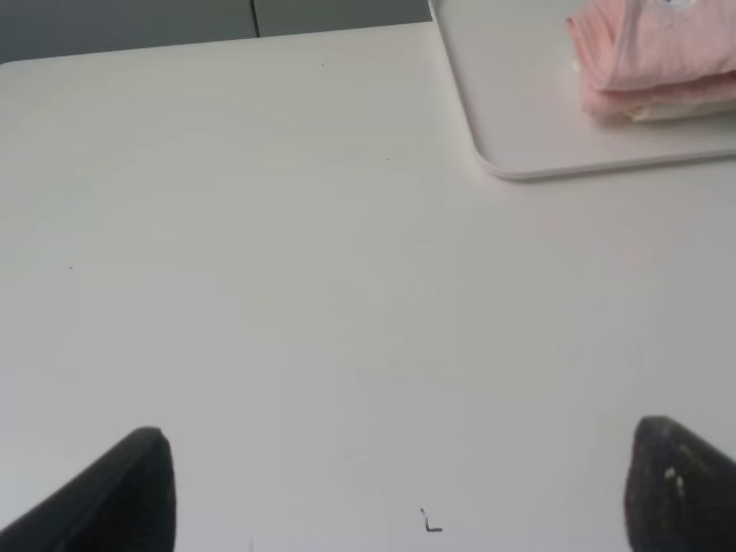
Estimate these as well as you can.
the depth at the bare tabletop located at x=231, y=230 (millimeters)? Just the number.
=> 496
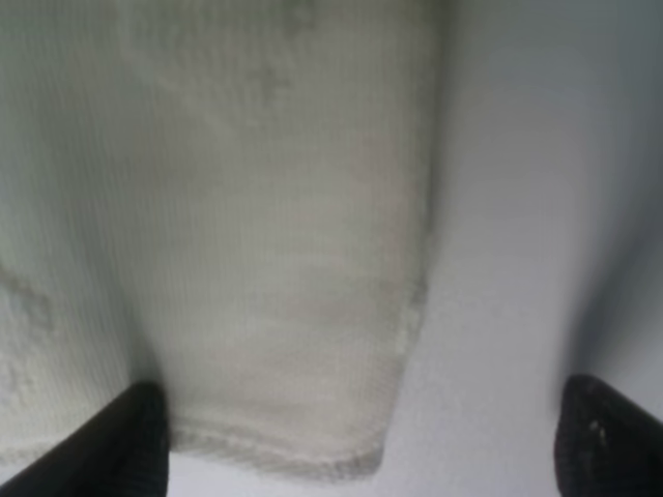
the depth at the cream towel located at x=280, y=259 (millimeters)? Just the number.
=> 109
